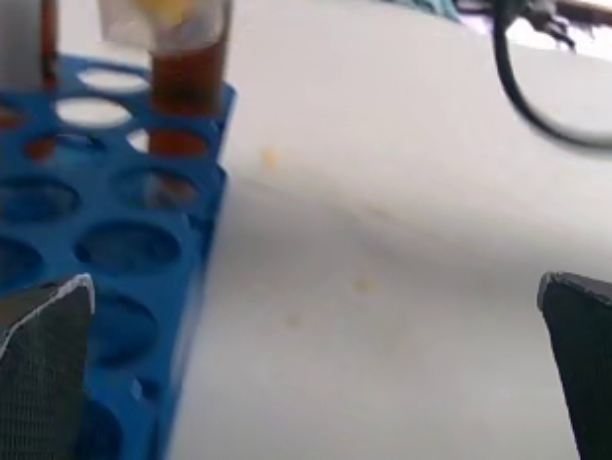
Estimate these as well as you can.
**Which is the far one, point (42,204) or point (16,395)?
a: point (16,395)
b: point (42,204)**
b

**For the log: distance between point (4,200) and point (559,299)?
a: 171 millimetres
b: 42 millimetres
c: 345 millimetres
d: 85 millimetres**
a

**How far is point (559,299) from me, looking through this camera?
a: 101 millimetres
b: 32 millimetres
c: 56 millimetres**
a

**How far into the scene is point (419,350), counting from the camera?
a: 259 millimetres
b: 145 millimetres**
a

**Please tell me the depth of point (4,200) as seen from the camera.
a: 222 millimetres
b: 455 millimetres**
a

